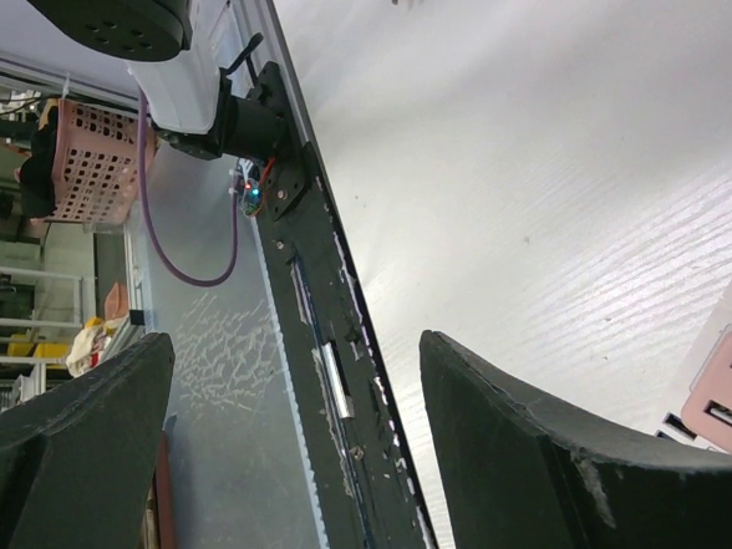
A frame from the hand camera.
<question>Give me the range from the camera to the spot at pixel (x=357, y=333). Give it in centimetres. Answer in a sentence.</question>
<answer>Its depth is about 46.1 centimetres.</answer>
<question>Give me the range from the camera to the spot at pixel (x=640, y=184). Give it in centimetres. Answer in a sentence.</question>
<answer>Its depth is about 30.5 centimetres.</answer>
<question>Give me the range from the camera to the spot at pixel (x=75, y=30). Give it in centimetres. Answer in a sentence.</question>
<answer>Its depth is about 25.5 centimetres.</answer>
<question>Give me the range from the camera to the spot at pixel (x=664, y=98). Give it in centimetres. Answer in a sentence.</question>
<answer>Its depth is about 30.2 centimetres.</answer>
<question>Give me the range from the camera to the spot at pixel (x=386, y=49). Give it in centimetres. Answer in a sentence.</question>
<answer>Its depth is about 47.8 centimetres.</answer>
